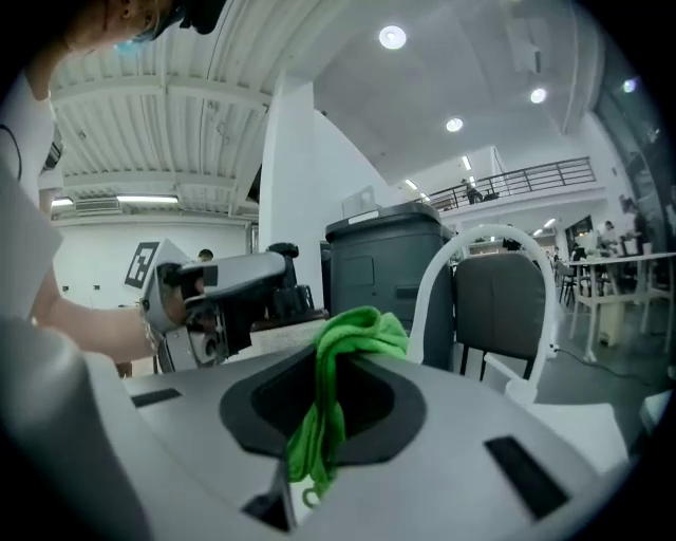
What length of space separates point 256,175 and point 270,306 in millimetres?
2645

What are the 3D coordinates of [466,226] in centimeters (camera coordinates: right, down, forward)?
(422.8, -134.3, 395.6)

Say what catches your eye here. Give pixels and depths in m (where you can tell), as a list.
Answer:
- dispenser (298, 301): 0.133 m
- cloth (364, 328)

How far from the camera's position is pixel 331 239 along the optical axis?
0.778 metres

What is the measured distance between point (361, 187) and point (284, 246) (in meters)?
2.670

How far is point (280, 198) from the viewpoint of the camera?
63.8cm

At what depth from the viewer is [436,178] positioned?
4579mm

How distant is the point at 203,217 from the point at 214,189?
2.488ft

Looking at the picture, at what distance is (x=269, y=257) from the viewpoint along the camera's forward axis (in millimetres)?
137

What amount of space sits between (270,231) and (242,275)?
0.532 m

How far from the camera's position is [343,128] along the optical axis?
3683 mm

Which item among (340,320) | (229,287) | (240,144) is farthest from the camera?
(240,144)

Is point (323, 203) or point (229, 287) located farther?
point (323, 203)

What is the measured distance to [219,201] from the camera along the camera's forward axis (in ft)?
9.026

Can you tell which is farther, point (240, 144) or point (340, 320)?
point (240, 144)

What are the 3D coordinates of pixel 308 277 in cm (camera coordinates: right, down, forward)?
(-9.1, 3.3, 70.1)

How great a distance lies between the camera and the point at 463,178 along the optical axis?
3.948 m

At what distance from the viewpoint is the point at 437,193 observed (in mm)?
4577
